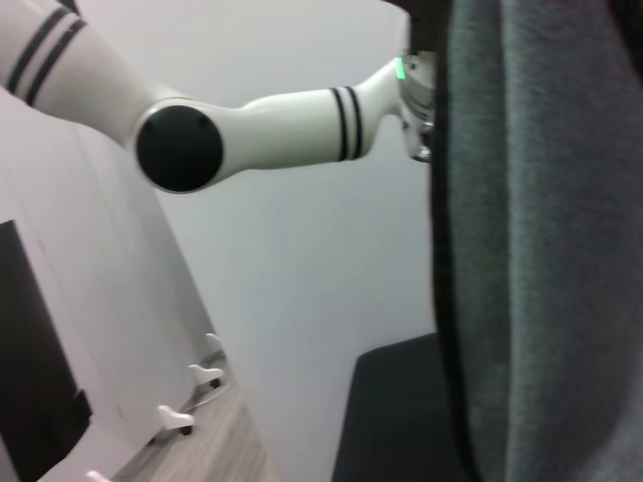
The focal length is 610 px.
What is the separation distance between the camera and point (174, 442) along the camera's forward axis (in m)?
2.440

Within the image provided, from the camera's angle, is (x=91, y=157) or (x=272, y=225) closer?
(x=272, y=225)

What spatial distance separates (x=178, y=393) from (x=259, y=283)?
208.1 centimetres

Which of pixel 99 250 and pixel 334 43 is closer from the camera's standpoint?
pixel 334 43

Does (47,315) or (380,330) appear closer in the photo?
(380,330)

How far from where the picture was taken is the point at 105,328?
2.310 metres

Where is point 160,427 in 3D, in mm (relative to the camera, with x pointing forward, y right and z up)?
(2526, -691, -760)

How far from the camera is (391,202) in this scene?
73.3 centimetres

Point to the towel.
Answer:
(543, 251)

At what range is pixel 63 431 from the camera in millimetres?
888

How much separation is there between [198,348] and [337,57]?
249.1 centimetres

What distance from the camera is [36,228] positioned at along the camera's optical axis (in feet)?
6.772

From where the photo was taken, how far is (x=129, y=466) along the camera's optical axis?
2349 millimetres

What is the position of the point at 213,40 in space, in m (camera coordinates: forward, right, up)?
(0.719, -0.135, 0.238)

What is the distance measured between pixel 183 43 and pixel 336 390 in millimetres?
489

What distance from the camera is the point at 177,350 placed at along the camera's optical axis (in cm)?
278.4

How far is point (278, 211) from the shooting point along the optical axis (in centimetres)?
76.5

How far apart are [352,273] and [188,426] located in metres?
1.943
